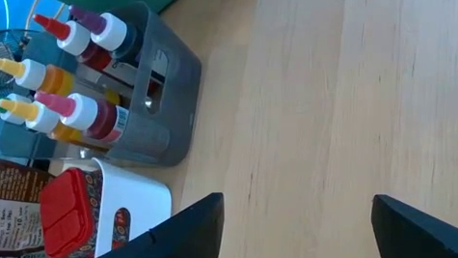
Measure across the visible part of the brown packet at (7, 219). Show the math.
Actual size: about 7.5 cm
Endpoints: (5, 255), (12, 163)
Size in the image = sqrt((12 - 5)^2 + (255 - 163)^2) = 92 px
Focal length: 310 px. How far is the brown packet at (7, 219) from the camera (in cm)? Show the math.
Depth = focal length * actual size / size in the image = 310 * 7.5 / 92 = 25.3 cm
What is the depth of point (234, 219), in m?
0.271
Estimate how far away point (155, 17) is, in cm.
26.6
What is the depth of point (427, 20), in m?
0.238
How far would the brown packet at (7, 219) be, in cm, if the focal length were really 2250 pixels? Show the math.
Depth = focal length * actual size / size in the image = 2250 * 7.5 / 92 = 183.4 cm
